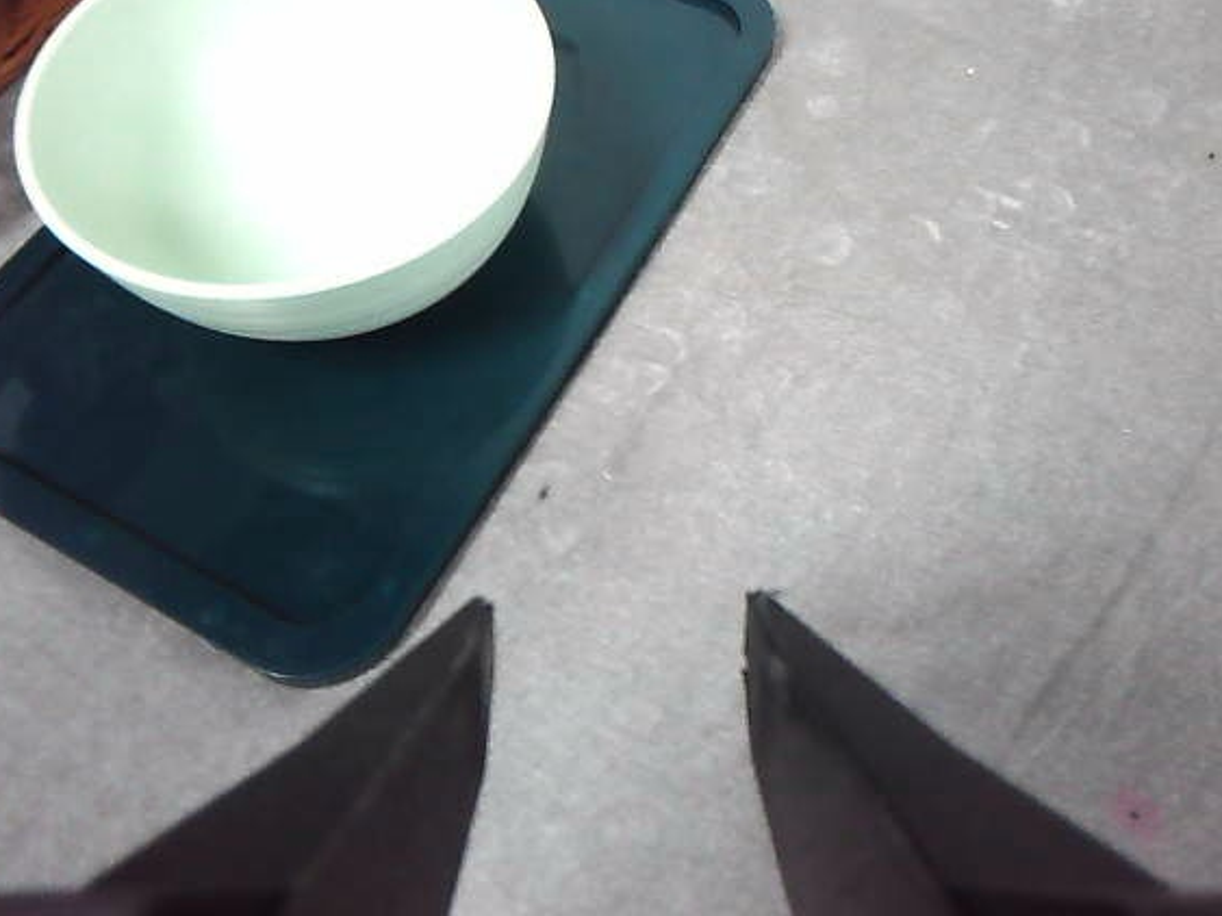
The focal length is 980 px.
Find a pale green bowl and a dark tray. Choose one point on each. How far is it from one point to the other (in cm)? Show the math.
Pale green bowl: pixel (283, 90), depth ≈ 29.3 cm
Dark tray: pixel (400, 502), depth ≈ 25.5 cm
Gap in the image plane ≈ 12.6 cm
Depth gap = 29.3 − 25.5 = 3.8 cm
Distance = √(gap in the image plane² + depth gap²) = √(12.6² + 3.8²) = 13.2 cm
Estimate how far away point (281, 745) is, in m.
0.230
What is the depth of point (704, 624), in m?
0.244
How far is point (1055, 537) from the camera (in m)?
0.254
